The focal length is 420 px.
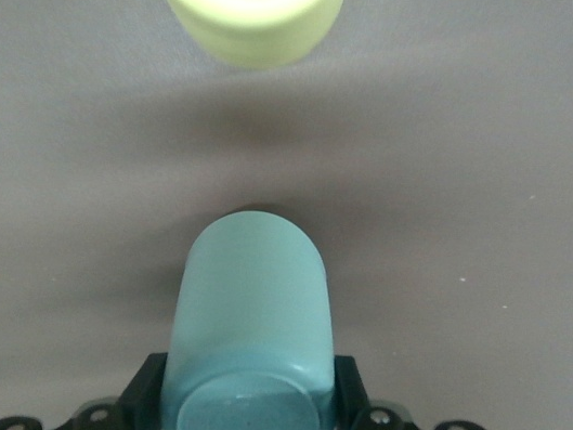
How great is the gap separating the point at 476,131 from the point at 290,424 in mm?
157

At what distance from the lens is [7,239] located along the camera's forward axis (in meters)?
0.209

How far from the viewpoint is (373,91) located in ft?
0.642

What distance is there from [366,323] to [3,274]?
19.6 cm

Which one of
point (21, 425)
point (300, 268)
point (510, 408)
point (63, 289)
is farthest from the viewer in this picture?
point (510, 408)

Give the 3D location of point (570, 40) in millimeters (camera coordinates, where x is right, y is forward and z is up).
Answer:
(129, 192, 80)

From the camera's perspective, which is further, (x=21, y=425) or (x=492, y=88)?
(x=492, y=88)

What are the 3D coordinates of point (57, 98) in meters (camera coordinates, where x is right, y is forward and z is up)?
(-0.104, 0.190, 0.053)

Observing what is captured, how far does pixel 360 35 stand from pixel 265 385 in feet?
0.494

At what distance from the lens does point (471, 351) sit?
24.4cm

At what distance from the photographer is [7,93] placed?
18.8 centimetres

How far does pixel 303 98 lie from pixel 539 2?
0.112 meters

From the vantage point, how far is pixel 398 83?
0.195 metres

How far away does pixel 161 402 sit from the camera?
13.2 cm

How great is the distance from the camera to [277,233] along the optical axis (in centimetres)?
19.2

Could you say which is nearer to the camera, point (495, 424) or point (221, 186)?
point (221, 186)

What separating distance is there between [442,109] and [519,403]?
7.50 inches

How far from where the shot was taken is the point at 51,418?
245 mm

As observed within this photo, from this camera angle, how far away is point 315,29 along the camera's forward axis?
15.2 centimetres

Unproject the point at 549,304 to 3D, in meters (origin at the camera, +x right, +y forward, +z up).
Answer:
(0.149, 0.236, -0.051)

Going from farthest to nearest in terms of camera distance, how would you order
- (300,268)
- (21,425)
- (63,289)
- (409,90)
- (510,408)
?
1. (510,408)
2. (63,289)
3. (409,90)
4. (300,268)
5. (21,425)

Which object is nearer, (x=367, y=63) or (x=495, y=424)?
(x=367, y=63)

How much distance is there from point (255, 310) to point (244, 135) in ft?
0.295
